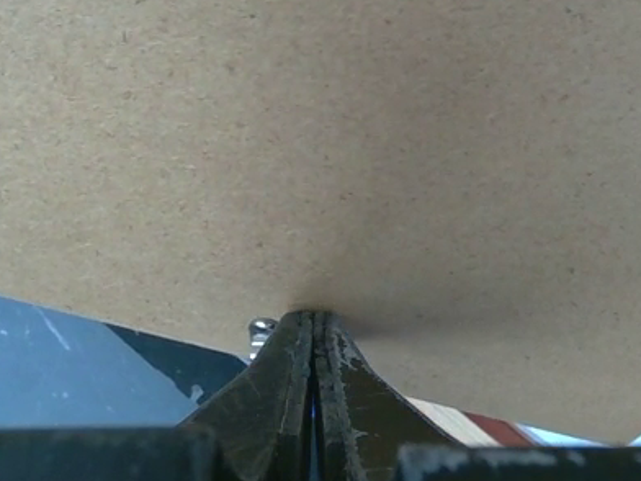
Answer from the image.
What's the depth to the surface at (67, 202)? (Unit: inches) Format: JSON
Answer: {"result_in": 5.2}
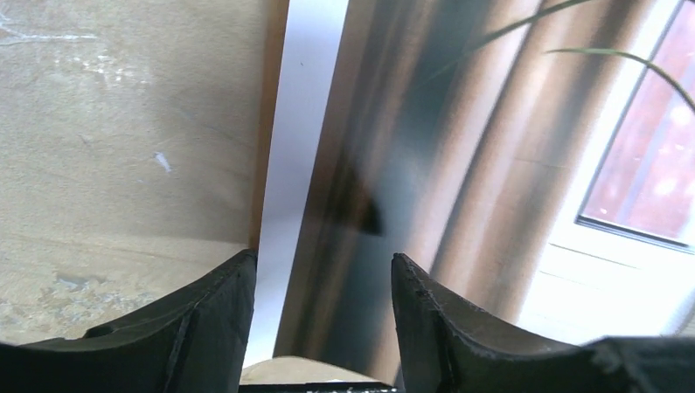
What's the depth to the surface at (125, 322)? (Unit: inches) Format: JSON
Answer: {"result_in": 3.0}
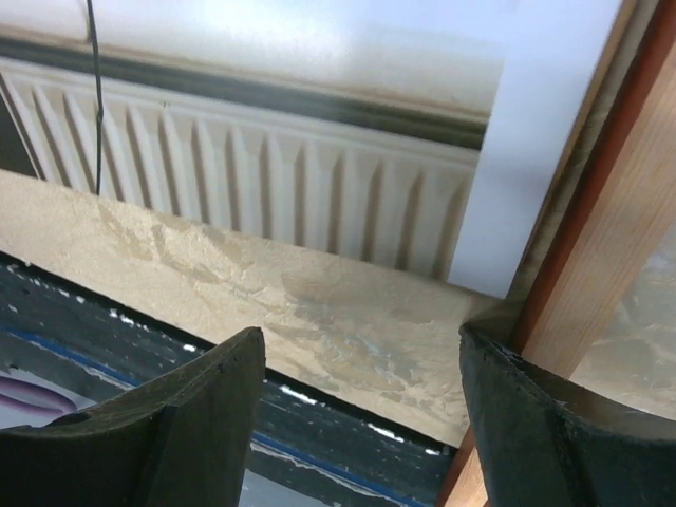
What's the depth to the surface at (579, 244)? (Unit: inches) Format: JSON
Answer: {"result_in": 4.1}
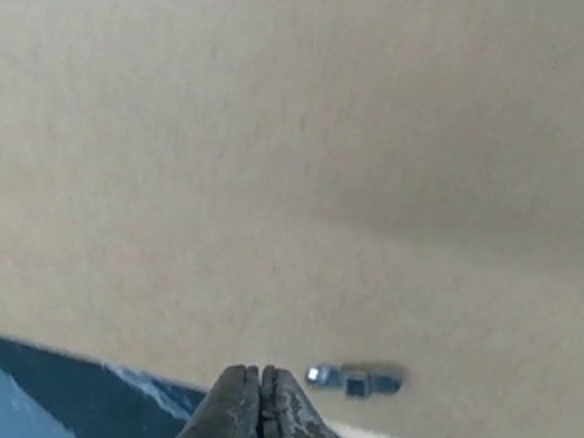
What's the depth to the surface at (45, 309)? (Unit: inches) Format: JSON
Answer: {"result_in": 7.8}
